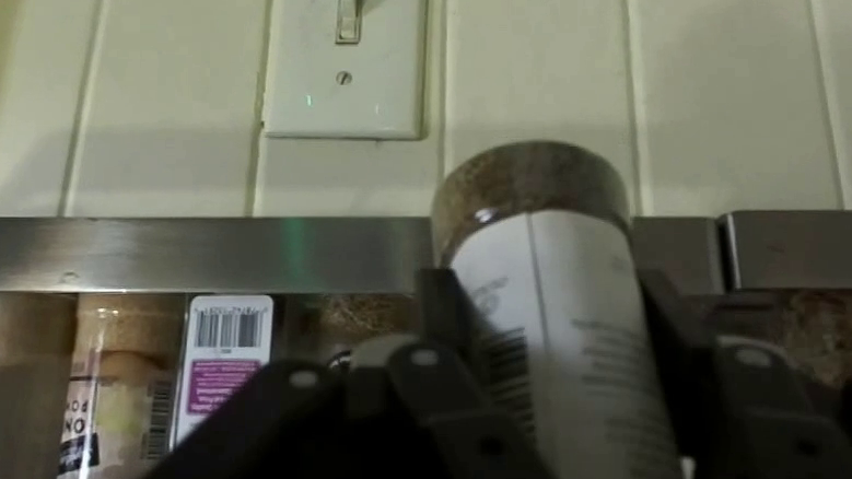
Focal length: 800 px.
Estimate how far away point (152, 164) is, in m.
0.36
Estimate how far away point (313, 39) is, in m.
0.37
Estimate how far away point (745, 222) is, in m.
0.24
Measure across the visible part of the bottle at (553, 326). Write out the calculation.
Actual span: about 3.2 cm
Endpoints: (478, 342), (643, 309)
Span in the image = sqrt((643 - 478)^2 + (342 - 309)^2) = 168 px
